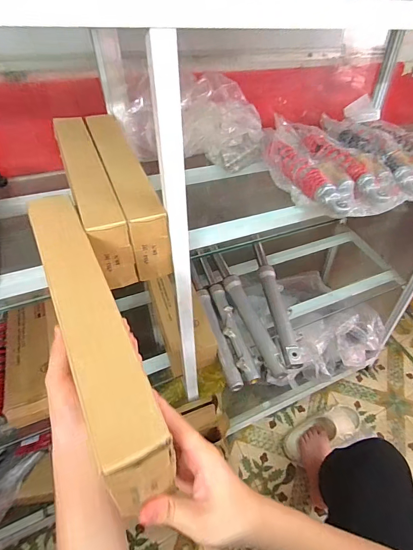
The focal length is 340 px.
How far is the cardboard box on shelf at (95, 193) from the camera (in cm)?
57.4
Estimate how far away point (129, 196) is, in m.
0.57
